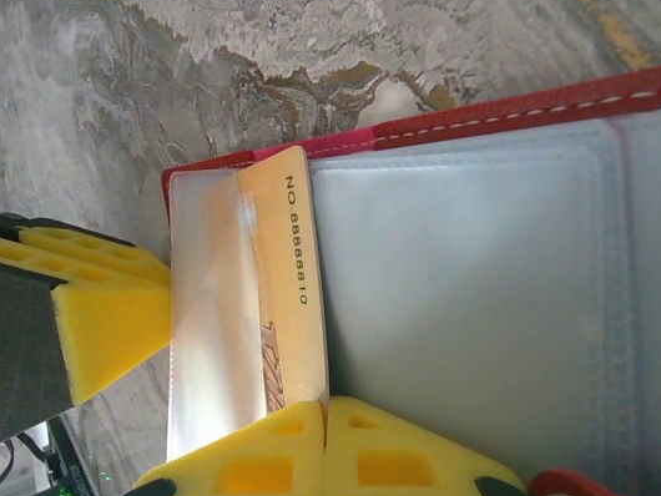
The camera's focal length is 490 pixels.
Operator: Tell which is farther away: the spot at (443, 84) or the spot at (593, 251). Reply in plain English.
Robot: the spot at (443, 84)
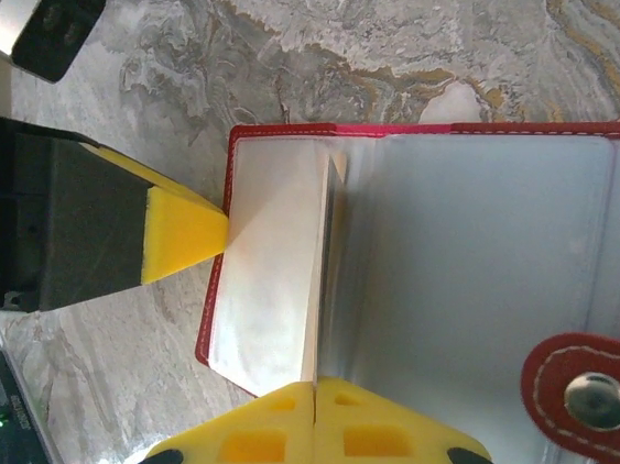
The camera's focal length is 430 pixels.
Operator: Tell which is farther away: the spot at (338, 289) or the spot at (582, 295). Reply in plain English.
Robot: the spot at (338, 289)
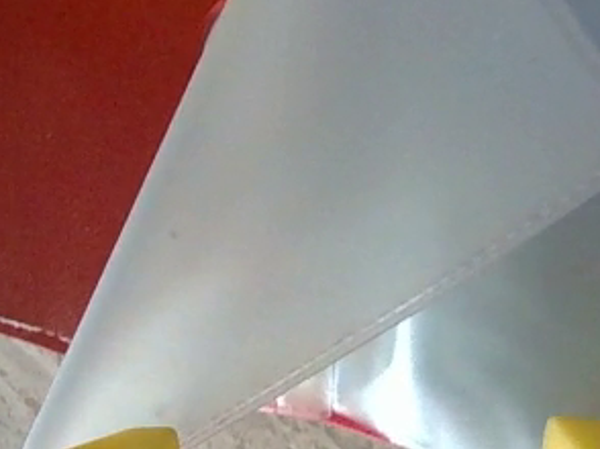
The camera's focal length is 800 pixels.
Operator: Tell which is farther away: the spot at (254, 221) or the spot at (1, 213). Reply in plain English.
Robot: the spot at (1, 213)
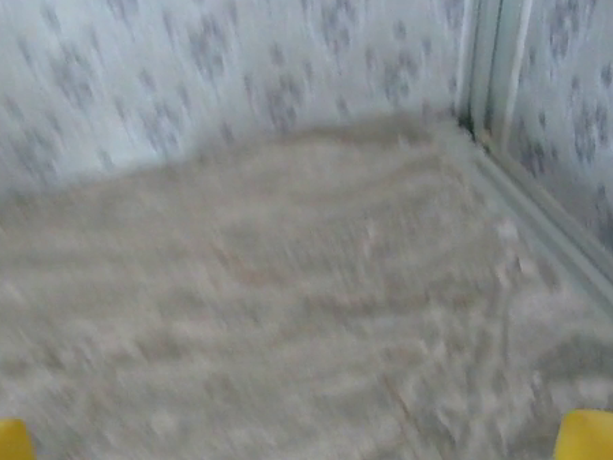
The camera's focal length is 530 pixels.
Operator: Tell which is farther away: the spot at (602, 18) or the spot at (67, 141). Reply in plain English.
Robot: the spot at (67, 141)
